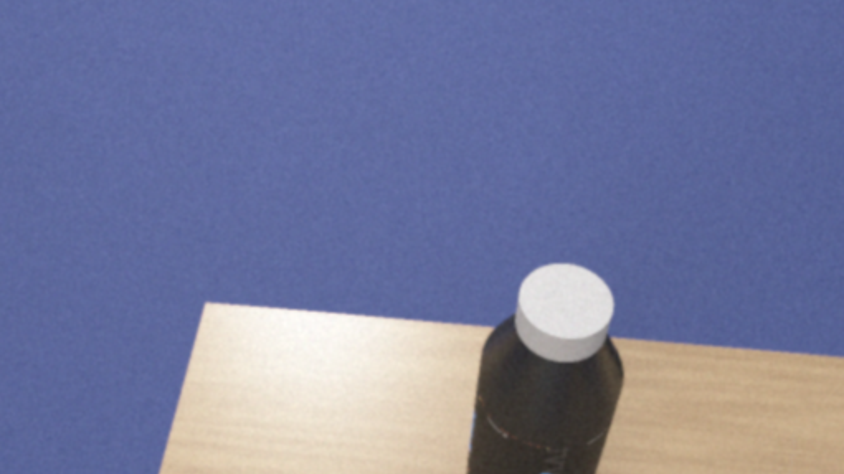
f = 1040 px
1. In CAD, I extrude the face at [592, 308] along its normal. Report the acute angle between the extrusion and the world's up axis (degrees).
0 deg
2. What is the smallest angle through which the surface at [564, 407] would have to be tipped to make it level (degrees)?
64 deg
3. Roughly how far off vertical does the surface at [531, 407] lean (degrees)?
26 deg
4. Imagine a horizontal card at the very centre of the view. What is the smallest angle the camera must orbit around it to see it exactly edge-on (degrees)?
49 deg
